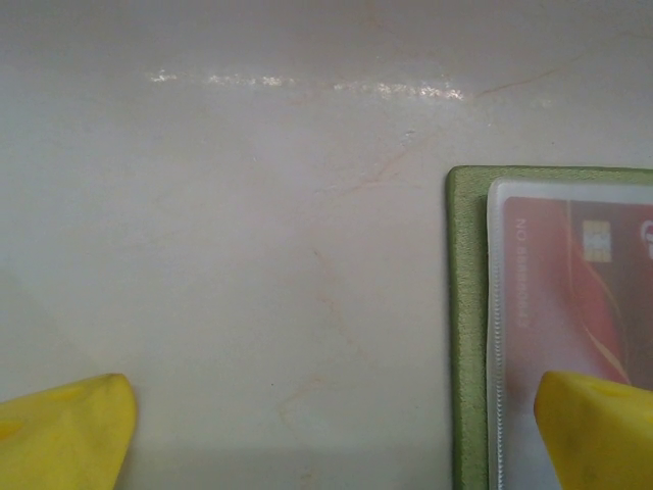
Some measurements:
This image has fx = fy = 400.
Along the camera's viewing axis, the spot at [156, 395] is 9.8cm out.
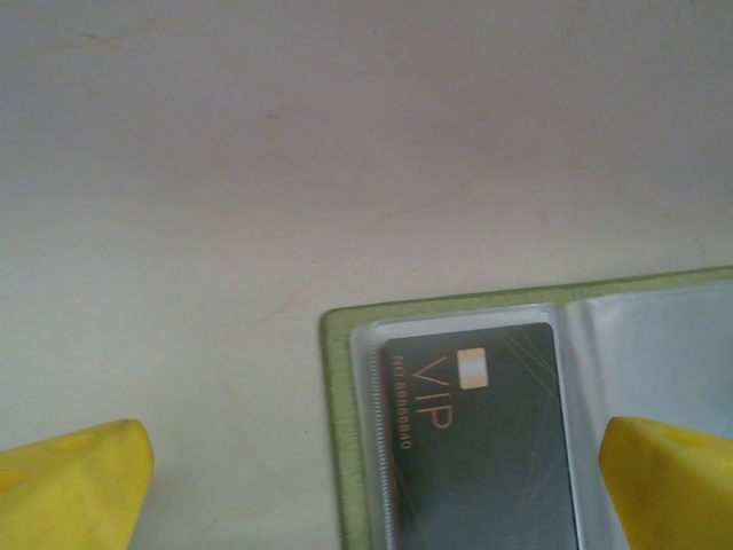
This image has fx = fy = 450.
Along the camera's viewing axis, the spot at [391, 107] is 14.5cm out.
